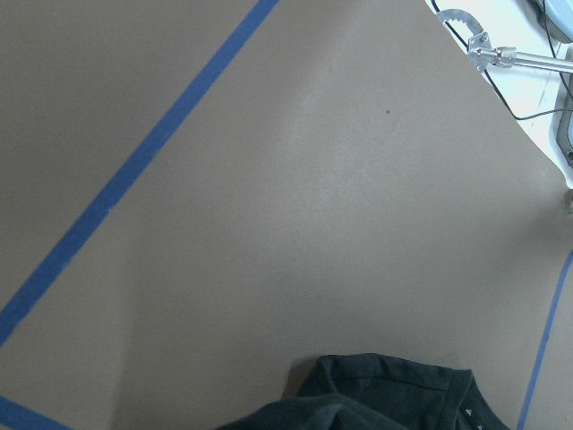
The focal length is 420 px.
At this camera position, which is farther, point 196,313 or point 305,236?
point 305,236

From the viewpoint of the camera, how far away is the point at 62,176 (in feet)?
0.681

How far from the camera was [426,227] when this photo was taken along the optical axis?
0.338 meters

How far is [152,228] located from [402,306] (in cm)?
19.4

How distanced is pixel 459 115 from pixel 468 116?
0.48 inches

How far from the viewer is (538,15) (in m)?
0.658

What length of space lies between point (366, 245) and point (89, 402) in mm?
197

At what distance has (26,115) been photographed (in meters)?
0.202

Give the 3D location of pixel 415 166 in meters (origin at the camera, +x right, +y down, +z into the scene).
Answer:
(0.105, -0.042, 0.339)

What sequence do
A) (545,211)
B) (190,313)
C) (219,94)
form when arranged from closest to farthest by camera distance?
(190,313) < (219,94) < (545,211)

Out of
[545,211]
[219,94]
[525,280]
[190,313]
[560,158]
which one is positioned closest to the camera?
[190,313]

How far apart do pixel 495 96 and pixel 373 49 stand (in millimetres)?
157

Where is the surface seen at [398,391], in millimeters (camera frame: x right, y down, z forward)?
(81, 126, 301)

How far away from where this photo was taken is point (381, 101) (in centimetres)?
32.6

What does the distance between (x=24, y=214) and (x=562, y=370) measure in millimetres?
491

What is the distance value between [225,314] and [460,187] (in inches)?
9.43

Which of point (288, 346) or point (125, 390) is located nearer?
point (125, 390)

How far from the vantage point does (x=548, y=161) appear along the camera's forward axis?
441mm

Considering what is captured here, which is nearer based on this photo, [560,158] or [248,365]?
[248,365]

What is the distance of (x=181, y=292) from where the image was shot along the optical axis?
232 mm

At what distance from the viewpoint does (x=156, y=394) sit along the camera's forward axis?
22.0cm

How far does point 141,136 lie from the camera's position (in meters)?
0.229

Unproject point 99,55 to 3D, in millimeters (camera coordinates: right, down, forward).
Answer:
(-100, -86, 222)
